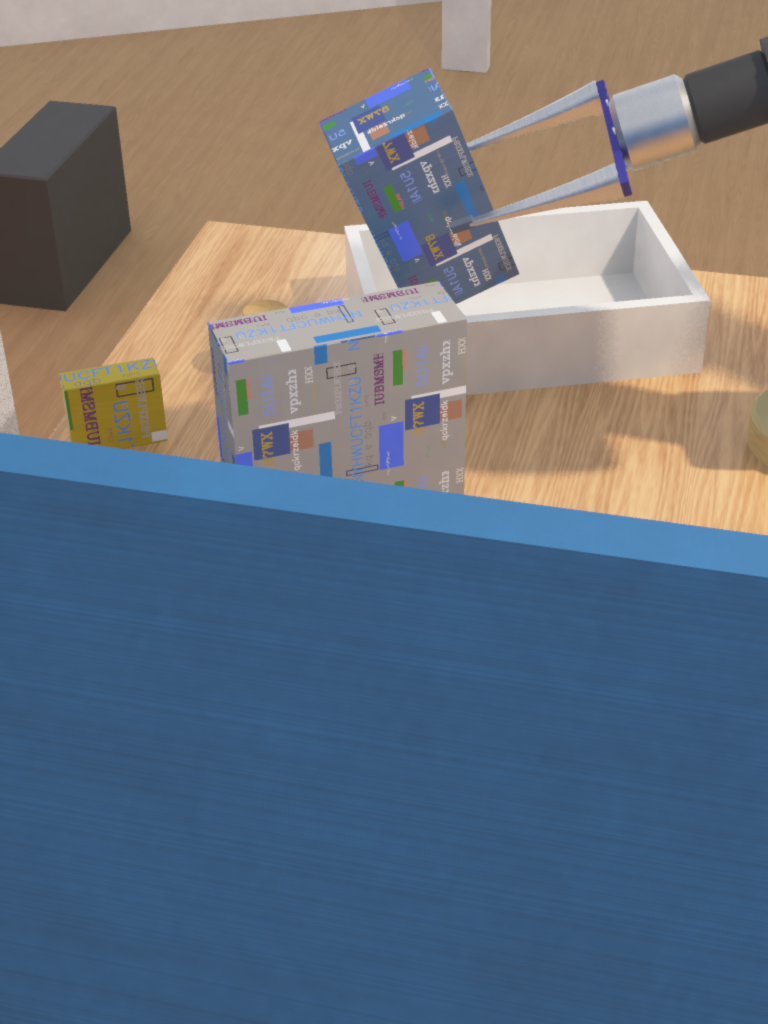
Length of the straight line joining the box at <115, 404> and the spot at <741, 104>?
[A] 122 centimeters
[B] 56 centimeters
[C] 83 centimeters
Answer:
B
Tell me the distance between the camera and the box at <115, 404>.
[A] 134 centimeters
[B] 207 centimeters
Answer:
A
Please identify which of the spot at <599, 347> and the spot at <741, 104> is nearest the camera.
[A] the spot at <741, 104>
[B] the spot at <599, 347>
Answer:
A
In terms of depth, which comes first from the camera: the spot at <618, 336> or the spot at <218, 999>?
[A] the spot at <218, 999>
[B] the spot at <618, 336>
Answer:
A
